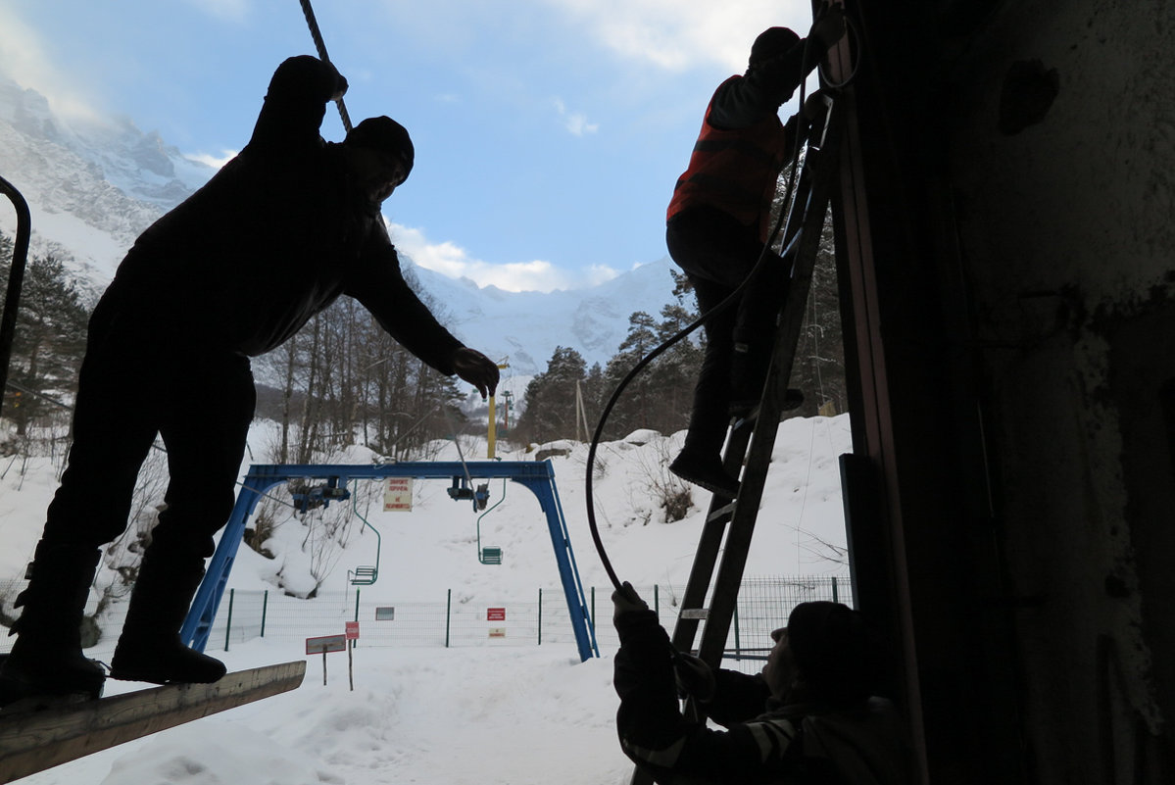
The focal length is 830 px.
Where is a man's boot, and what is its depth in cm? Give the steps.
Pixel: (163, 624)
Edges: (159, 683), (166, 553)
Size in the image = √((166 − 159)² + (683 − 553)²) = 130 px
Physical size ≈ 33.8 cm
Distance from the camera = focal length × physical size ÷ size in the image = 830 × 33.8 ÷ 130 = 215.8 cm
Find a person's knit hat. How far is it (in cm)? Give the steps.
Pixel: (833, 650)
Edges: (802, 603), (865, 697)
Size in the image = √((865 − 802)² + (697 − 603)²) = 113 px
Physical size ≈ 26.6 cm
Distance from the camera = focal length × physical size ÷ size in the image = 830 × 26.6 ÷ 113 = 195.4 cm
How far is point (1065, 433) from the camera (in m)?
1.977
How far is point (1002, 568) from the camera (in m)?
2.044
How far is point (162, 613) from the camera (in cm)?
215.2
